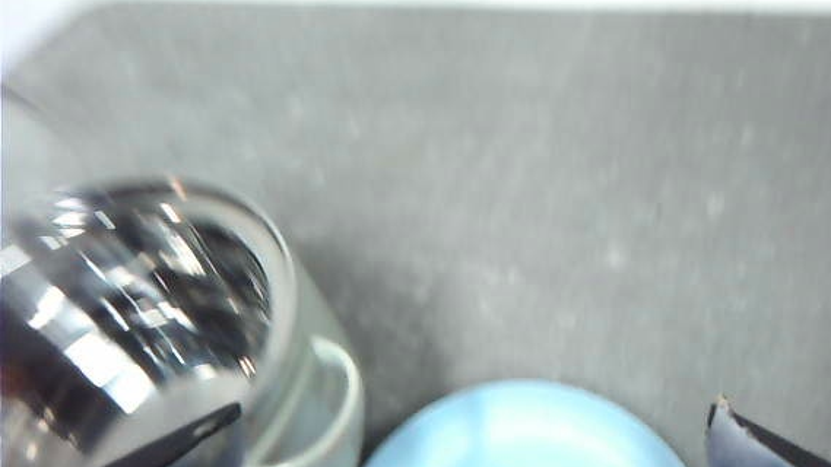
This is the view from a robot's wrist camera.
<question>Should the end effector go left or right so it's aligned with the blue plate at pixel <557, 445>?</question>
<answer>right</answer>
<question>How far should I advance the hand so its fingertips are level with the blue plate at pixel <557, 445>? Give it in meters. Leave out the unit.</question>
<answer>0.212</answer>
